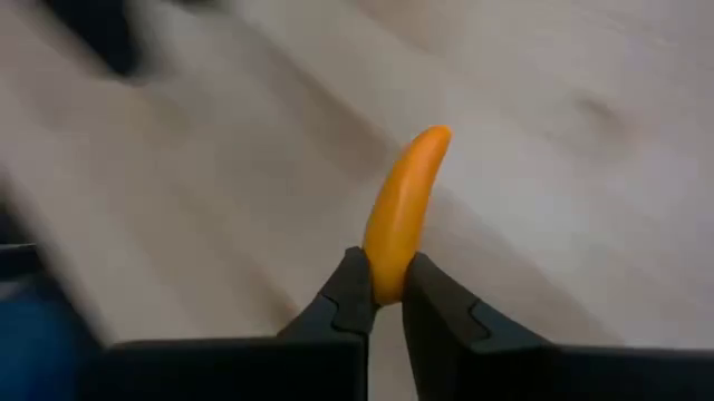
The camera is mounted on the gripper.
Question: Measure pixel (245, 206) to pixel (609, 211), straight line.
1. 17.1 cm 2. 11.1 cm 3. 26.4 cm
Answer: 1

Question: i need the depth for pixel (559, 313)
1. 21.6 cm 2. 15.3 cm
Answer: 2

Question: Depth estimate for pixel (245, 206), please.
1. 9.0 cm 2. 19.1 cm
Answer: 2

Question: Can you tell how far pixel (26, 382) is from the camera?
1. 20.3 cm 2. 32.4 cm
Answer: 1

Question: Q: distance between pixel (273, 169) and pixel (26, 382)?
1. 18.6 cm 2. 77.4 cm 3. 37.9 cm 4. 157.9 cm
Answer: 1

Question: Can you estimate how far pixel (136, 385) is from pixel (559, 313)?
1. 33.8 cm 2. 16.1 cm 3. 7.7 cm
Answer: 2

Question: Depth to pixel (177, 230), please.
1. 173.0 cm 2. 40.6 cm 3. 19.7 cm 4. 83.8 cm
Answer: 3

